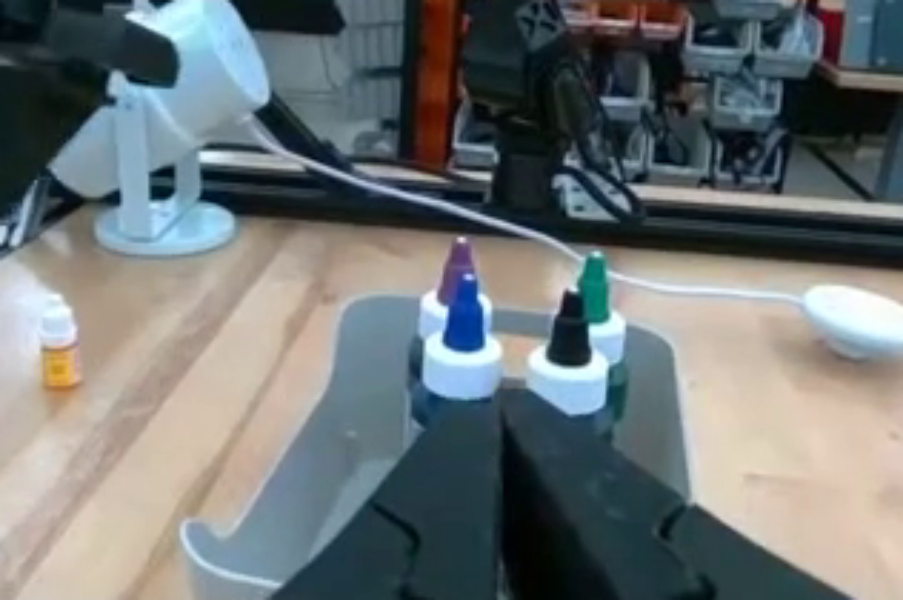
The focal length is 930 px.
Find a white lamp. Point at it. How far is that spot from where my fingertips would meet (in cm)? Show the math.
Where the fingertips would meet: pixel (494, 423), depth ~ 10.9 cm
White lamp: pixel (150, 132), depth ~ 62.9 cm
Forward = object depth - fingertip depth = 62.9 - 10.9 = 52.0 cm
Right of the fingertips ~ -18.2 cm
Down from the fingertips ~ -10.8 cm
Total distance = sqrt(forward**2 + right**2 + down**2) = sqrt(52.0**2 + (-18.2)**2 + (-10.8)**2) = 56.1 cm
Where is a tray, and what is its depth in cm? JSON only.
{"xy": [347, 447], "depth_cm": 39.6}
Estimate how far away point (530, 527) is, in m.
0.082
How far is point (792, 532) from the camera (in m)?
0.390
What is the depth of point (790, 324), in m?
0.593
